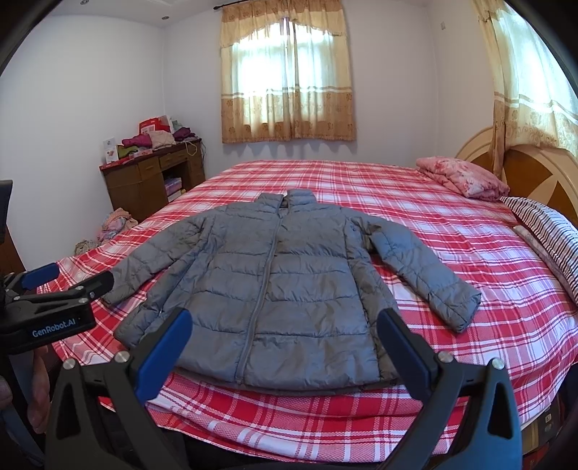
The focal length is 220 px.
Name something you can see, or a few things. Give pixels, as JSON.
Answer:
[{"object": "striped pillow", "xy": [549, 231]}]

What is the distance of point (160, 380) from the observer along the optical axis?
0.243 ft

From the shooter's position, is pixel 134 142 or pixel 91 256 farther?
pixel 134 142

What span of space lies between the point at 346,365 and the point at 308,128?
2.26 metres

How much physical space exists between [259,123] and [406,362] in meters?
2.47

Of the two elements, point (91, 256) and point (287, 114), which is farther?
point (287, 114)

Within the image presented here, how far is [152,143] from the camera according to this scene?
173.7cm

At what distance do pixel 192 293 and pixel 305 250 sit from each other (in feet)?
0.79

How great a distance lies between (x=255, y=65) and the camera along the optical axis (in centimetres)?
175.1

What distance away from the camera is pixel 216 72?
1877 mm

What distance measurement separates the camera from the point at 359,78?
1.66 m

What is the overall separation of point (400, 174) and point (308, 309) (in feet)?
3.79

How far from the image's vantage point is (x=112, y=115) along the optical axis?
4.796 feet

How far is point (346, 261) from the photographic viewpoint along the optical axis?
16.87 inches

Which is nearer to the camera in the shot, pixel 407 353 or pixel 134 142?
pixel 407 353

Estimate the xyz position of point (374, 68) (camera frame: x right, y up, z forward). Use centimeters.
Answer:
(93.9, 179.4, 155.0)

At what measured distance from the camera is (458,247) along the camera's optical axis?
0.47 meters

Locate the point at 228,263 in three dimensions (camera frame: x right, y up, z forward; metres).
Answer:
(-0.108, -0.033, 0.443)
